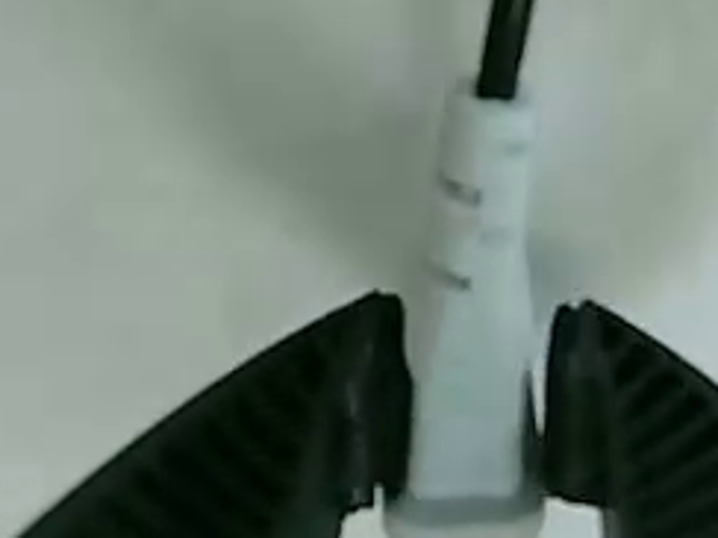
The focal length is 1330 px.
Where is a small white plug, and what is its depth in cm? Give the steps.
Location: (472, 504)
Opposite edges: (407, 343), (532, 359)
Size in the image = √((532 − 407)² + (359 − 343)²) = 126 px
Real size ≈ 1.2 cm
Distance = focal length × real size ÷ size in the image = 1330 × 1.2 ÷ 126 = 12.7 cm
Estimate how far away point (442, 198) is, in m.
0.116
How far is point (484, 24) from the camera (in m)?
0.114
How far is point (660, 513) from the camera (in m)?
0.100
